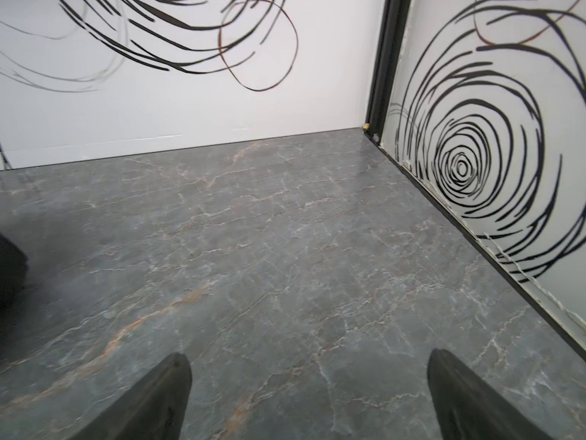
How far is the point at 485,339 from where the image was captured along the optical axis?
0.193 m

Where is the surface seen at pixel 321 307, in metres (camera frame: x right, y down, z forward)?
(0.025, 0.071, 0.220)

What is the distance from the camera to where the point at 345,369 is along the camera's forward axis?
185 millimetres

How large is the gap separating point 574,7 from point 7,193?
632mm

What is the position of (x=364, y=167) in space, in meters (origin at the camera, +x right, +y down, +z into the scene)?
(0.109, -0.074, 0.375)

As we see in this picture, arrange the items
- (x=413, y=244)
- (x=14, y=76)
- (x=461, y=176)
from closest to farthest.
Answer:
(x=413, y=244)
(x=461, y=176)
(x=14, y=76)

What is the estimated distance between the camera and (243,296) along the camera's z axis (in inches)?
9.08

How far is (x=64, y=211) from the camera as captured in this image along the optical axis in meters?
0.321

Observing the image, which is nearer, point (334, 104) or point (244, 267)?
point (244, 267)

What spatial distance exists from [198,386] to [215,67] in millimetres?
403

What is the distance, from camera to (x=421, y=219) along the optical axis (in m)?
0.292

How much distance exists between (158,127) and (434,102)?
43.9 cm

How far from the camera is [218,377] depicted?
0.185 metres

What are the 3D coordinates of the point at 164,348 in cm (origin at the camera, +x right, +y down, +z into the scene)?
(-9.7, 9.2, 20.2)

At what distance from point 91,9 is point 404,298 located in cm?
49.5

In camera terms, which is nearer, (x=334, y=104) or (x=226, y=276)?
(x=226, y=276)

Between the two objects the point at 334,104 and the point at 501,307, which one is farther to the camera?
the point at 334,104

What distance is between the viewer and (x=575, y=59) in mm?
201

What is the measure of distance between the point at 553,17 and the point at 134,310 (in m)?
0.437

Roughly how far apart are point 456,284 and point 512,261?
11.8 centimetres

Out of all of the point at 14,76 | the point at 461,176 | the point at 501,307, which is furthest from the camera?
the point at 14,76

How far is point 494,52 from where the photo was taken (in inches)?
10.54

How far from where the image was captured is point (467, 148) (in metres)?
0.319
